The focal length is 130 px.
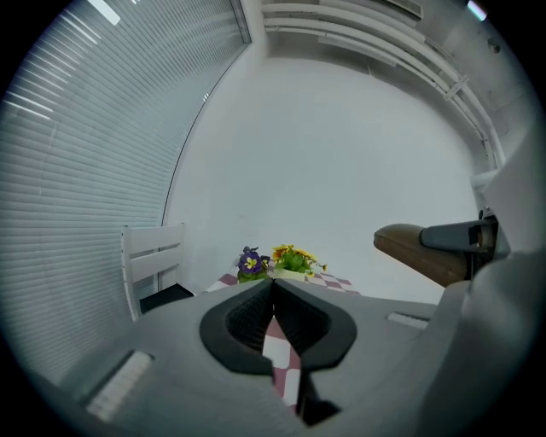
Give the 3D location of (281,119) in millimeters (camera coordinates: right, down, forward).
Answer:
(59, -632, 713)

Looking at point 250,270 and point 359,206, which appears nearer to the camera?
point 250,270

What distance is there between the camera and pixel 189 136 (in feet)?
1.73

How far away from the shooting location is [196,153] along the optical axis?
0.61 m

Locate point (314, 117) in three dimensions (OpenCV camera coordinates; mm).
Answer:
(270, -655, 693)

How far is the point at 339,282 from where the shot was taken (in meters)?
0.58

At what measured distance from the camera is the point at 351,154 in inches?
26.29

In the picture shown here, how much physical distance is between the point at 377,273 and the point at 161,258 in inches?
47.56

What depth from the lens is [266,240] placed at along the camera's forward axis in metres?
0.71

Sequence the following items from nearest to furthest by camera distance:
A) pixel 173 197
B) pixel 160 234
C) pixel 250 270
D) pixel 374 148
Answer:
pixel 250 270
pixel 160 234
pixel 173 197
pixel 374 148

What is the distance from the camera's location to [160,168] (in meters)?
0.44

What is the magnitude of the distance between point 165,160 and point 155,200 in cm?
18.2

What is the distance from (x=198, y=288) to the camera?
72.5 cm

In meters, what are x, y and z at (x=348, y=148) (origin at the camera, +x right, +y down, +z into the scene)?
(0.464, -0.423, 0.670)

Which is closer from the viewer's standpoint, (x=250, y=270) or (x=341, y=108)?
(x=250, y=270)

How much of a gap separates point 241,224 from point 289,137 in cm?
59.9

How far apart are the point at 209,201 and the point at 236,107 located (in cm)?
70.5

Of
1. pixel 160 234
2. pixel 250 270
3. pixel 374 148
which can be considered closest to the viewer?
pixel 250 270

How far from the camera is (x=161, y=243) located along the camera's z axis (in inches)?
19.14

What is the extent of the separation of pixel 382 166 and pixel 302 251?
2.508ft

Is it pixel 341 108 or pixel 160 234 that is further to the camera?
pixel 341 108

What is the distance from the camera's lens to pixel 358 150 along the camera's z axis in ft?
2.17

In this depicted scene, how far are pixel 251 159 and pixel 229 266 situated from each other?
0.66m
